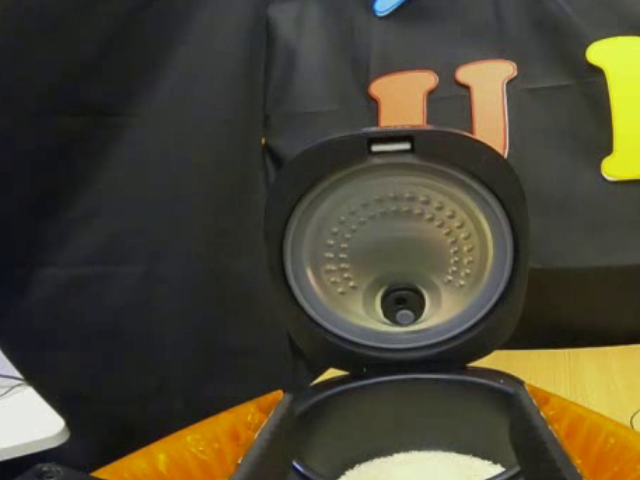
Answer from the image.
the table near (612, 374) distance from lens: 21.7 in
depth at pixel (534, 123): 27.4 in
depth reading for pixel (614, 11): 21.9 in
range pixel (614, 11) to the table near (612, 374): 28.0 in
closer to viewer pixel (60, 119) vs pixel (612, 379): Pixel (612, 379)
